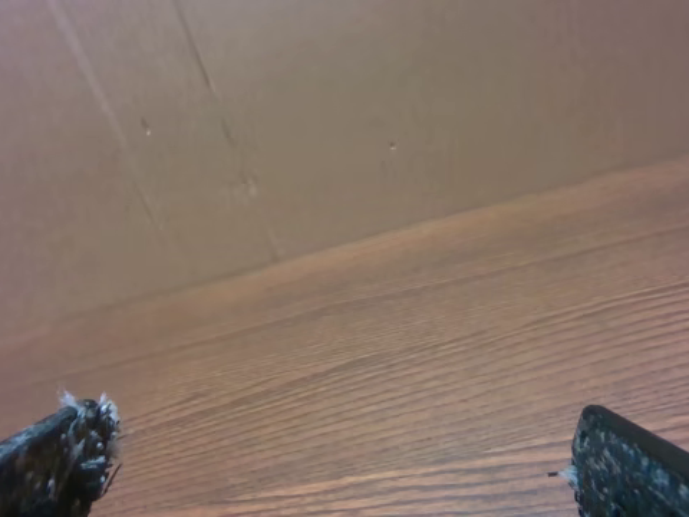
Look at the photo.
Operator: Find the real distance, not the image one, between pixel (x=381, y=58) and pixel (x=673, y=283).
[A] 7.9 inches [B] 15.0 inches
Robot: [B] 15.0 inches
Operator: Range to pixel (x=381, y=58)?
[A] 7.4 inches [B] 21.5 inches [C] 12.6 inches [D] 4.3 inches
Robot: [B] 21.5 inches
Operator: Give me the range from the camera to pixel (x=673, y=283).
[A] 31.3 inches [B] 14.6 inches
Robot: [B] 14.6 inches
